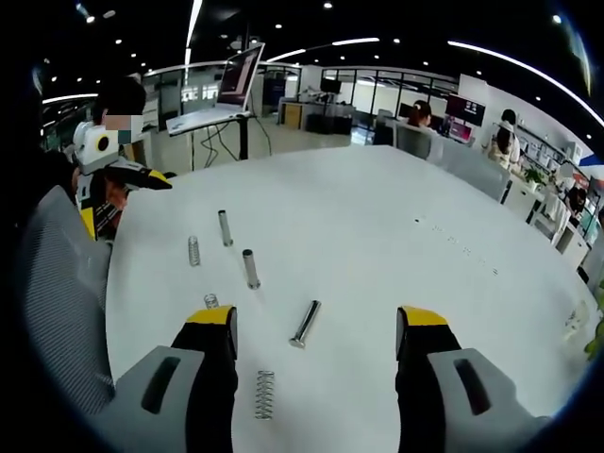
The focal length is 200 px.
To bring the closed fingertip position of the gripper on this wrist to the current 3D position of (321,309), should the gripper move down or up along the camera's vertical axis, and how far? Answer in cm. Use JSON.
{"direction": "down", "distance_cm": 3.9}

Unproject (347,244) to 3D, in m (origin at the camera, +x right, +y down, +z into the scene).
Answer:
(0.062, 0.035, 0.318)

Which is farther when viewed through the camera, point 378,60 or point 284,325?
point 378,60

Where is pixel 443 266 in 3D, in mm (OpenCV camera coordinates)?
(232, 75, 286)

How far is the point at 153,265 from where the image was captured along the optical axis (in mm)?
234

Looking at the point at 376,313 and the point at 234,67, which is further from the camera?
the point at 234,67

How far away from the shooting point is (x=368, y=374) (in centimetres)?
15.4

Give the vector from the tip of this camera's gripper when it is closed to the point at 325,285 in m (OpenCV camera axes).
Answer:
(0.016, 0.019, 0.124)

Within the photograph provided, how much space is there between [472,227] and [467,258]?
6.34 inches

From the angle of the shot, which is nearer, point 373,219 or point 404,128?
point 373,219

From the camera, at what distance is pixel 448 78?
276.6 centimetres

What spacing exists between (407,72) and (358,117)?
187.3 centimetres

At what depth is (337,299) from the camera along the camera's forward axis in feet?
0.760

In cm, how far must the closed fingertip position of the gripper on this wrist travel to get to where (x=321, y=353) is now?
8.7

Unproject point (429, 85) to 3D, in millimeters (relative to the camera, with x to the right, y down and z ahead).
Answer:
(2789, -3194, 3178)

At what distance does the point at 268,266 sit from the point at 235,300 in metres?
0.069

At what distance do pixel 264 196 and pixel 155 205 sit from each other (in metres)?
0.269

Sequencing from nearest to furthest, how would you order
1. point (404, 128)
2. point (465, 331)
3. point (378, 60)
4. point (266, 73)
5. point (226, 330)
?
point (226, 330)
point (465, 331)
point (404, 128)
point (378, 60)
point (266, 73)

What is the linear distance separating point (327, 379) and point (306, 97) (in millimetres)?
5349

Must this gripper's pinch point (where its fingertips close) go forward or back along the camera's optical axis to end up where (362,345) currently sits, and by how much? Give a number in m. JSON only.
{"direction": "forward", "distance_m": 0.056}

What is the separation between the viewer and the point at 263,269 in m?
0.261

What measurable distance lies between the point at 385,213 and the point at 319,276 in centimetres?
23.0

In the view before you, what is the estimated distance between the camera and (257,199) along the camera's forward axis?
16.14 inches

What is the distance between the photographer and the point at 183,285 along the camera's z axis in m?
0.219

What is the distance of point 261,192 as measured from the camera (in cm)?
43.8

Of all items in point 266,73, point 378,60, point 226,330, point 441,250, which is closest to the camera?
point 226,330

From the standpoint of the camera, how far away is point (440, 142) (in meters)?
0.832
